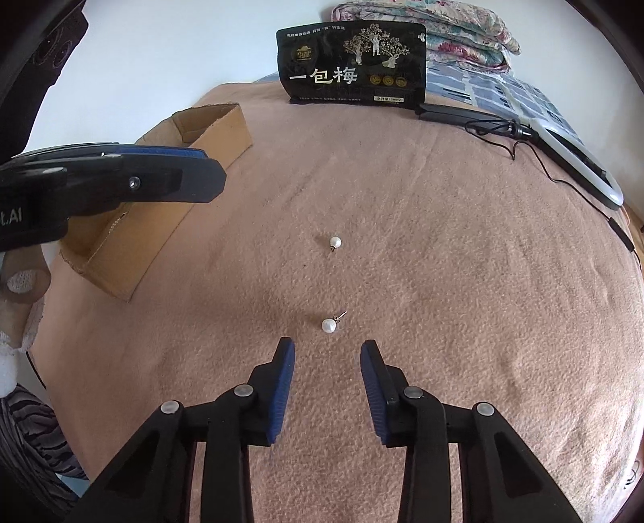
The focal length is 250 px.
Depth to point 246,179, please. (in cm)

24.5 centimetres

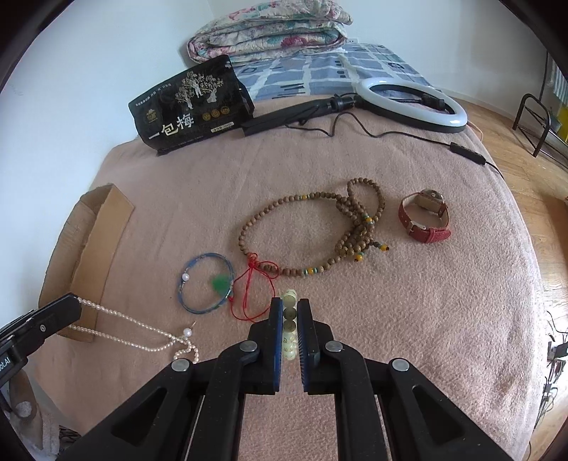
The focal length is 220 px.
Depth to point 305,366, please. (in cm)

7.3 centimetres

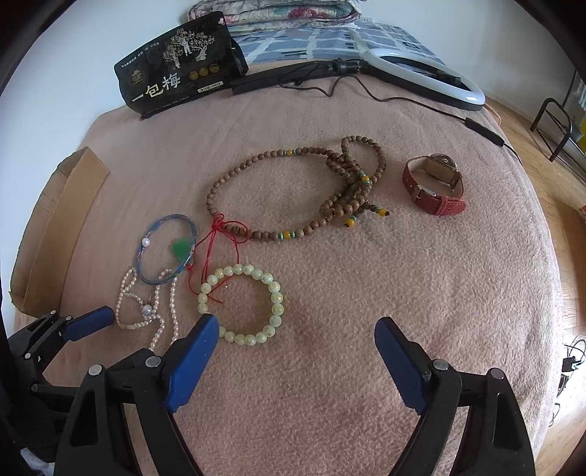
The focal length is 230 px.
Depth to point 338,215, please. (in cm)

16.0 centimetres

